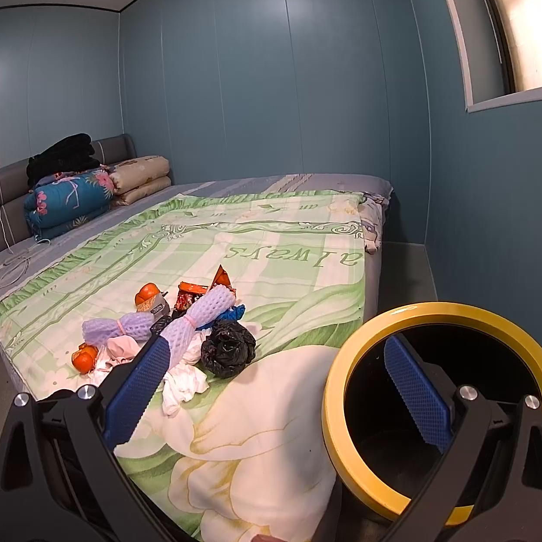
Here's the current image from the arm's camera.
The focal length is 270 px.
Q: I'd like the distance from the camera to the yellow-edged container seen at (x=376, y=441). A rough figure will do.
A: Looking through the camera, the yellow-edged container seen at (x=376, y=441) is about 26 centimetres away.
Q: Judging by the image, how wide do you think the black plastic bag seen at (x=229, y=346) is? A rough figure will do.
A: Measured across, the black plastic bag seen at (x=229, y=346) comes to 6 centimetres.
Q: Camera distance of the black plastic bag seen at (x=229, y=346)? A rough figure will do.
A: From the look of it, the black plastic bag seen at (x=229, y=346) is 31 centimetres from the camera.
